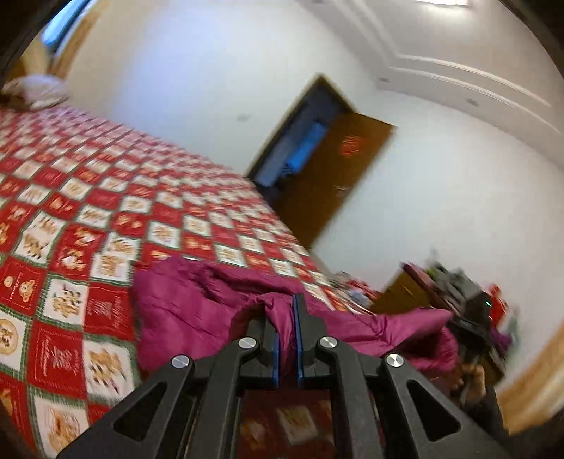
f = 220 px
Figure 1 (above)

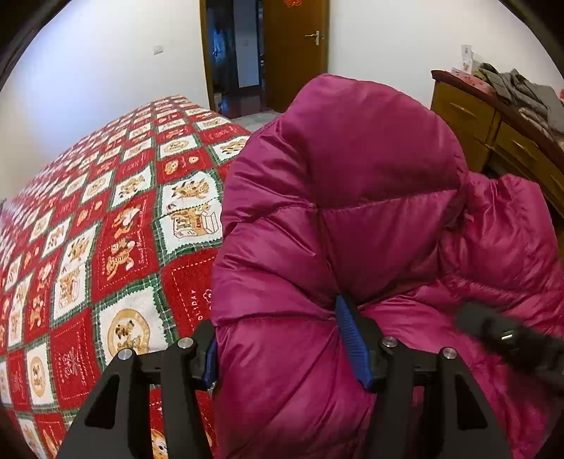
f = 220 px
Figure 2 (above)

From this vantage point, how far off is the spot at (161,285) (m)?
Relative to the camera, the spot at (161,285) sits at a depth of 0.16 m.
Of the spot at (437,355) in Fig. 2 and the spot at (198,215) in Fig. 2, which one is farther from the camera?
Of the spot at (198,215) in Fig. 2 and the spot at (437,355) in Fig. 2, the more distant from the viewpoint is the spot at (198,215) in Fig. 2.
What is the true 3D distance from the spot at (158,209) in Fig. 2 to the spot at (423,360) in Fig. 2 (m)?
The real-world distance between the spot at (158,209) in Fig. 2 and the spot at (423,360) in Fig. 2 is approximately 0.27 m.
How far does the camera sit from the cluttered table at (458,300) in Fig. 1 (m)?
Looking through the camera, the cluttered table at (458,300) in Fig. 1 is about 0.95 m away.
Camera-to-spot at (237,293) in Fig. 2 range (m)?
Looking through the camera, the spot at (237,293) in Fig. 2 is about 0.10 m away.
